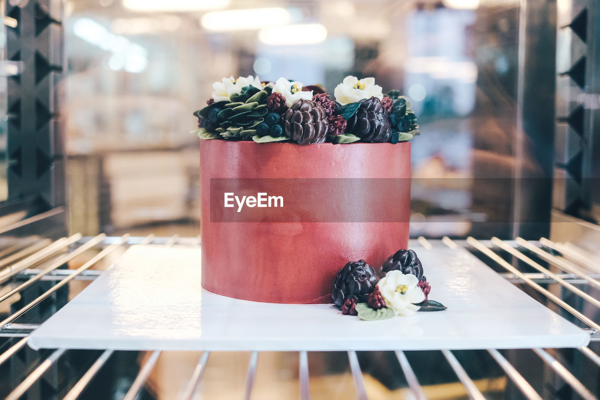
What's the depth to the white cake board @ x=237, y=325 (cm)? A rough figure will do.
About 64 cm from the camera.

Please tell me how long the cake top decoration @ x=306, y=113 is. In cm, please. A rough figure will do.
Estimated 17 cm.

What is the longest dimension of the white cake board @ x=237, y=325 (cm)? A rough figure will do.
It comes to about 38 cm.

